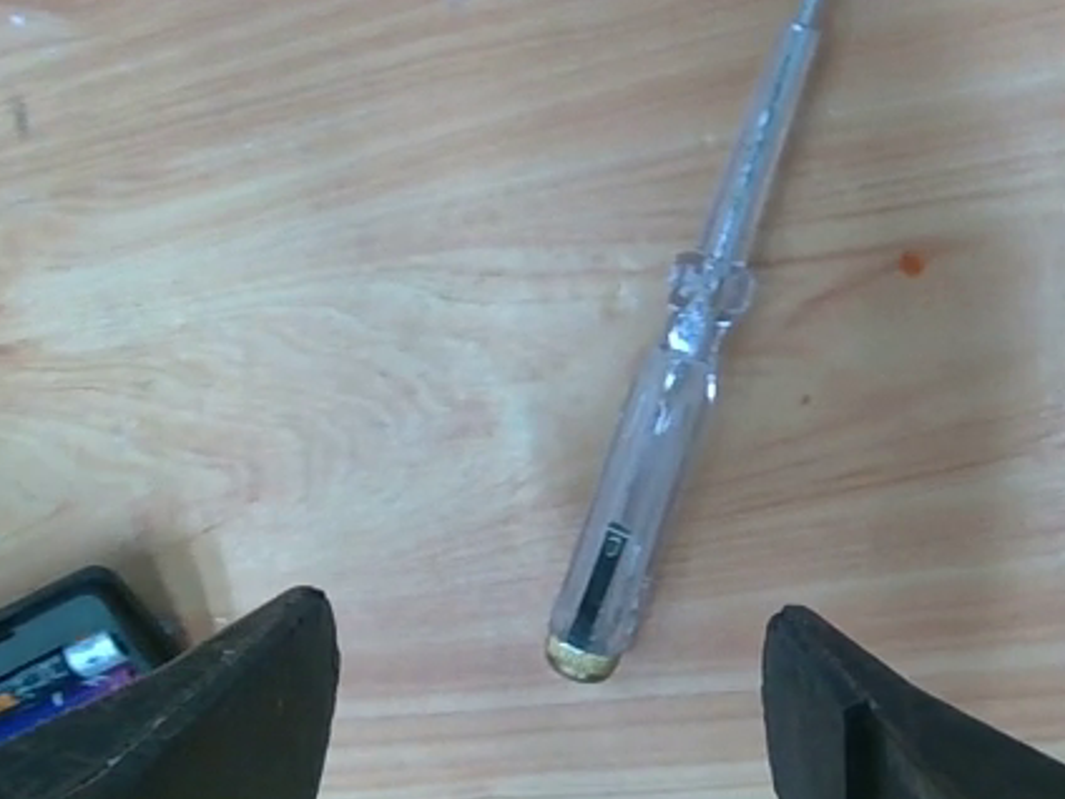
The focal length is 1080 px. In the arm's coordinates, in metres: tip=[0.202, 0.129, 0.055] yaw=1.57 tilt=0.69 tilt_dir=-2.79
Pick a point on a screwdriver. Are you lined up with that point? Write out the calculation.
Screwdriver: pixel (601, 601)
Where the gripper would land if lowered vertically: (603, 557)
Gap right in the image ≈ -0.001 m
Gap up in the image ≈ -0.008 m
Image right, in the arm's axes = (cos(yaw), sin(yaw)) = (cos(1.57), sin(1.57)) = (0.001, 1.000)
Image up, in the arm's axes = (-sin(yaw), cos(yaw)) = (-1.000, 0.001)
Move = gap right × image right + gap up × image up = -0.001 × (0.001, 1.000) + (-0.008) × (-1.000, 0.001) = (0.008, -0.001) m
New position = tip + move = (0.202, 0.129) + (0.008, -0.001) = (0.210, 0.128) m
Distance to move = √(0.008² + (-0.001)²) = 0.008 m
Lined up (within 0.02 m)? 0.008 < 0.02, so yes
